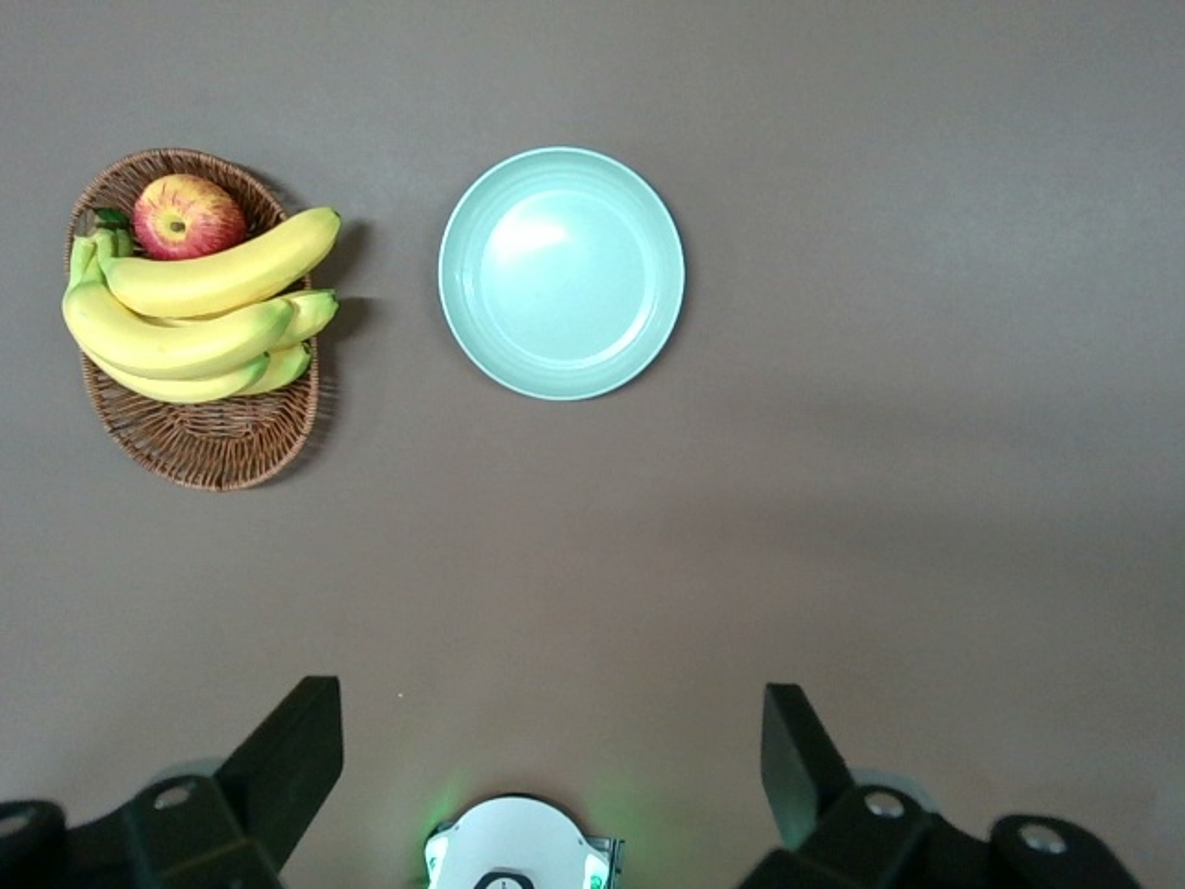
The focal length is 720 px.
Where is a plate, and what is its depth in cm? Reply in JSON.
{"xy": [561, 254], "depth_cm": 59.0}
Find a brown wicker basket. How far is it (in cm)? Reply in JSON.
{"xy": [232, 443], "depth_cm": 63.7}
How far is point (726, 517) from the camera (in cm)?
64.0
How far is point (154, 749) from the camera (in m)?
0.731
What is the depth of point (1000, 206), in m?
0.569
